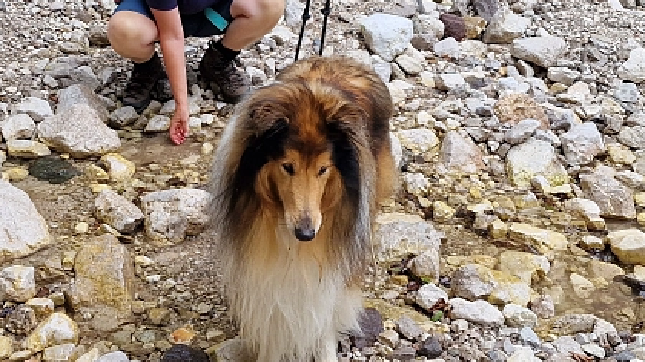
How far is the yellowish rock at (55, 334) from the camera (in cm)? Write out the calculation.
Edge pixels: (25, 343), (78, 332)
Actual size ~ 20.6 cm
Size in pixels = sqrt((78 - 25)**2 + (343 - 332)**2) = 54 px
Focal length ~ 870 px
Depth = focal length * actual size / size in pixels = 870 * 20.6 / 54 = 331.9 cm
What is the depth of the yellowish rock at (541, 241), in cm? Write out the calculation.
Edge pixels: (507, 231), (567, 247)
Actual size ~ 28.5 cm
Size in pixels = sqrt((567 - 507)**2 + (247 - 231)**2) = 62 px
Depth = focal length * actual size / size in pixels = 870 * 28.5 / 62 = 399.9 cm
